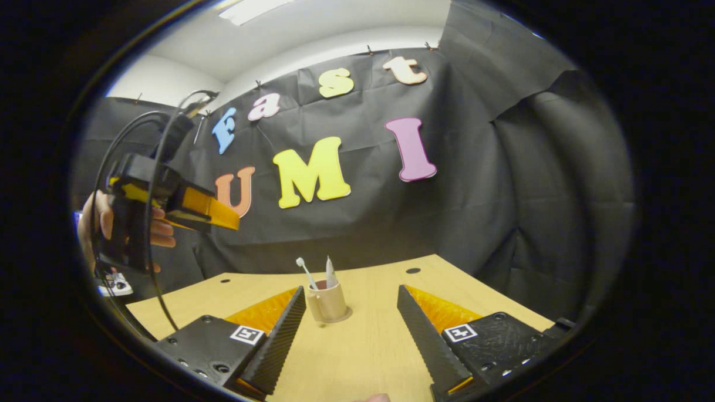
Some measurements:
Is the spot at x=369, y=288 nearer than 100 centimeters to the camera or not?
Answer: Yep
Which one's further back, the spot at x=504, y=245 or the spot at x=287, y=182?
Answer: It would be the spot at x=287, y=182.
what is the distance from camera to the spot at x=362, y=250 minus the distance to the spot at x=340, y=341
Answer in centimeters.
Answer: Looks like 50.9 centimeters.
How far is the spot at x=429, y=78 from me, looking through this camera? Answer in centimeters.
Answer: Roughly 76.7 centimeters from the viewpoint.
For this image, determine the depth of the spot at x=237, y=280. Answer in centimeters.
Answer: It's about 71.8 centimeters away.
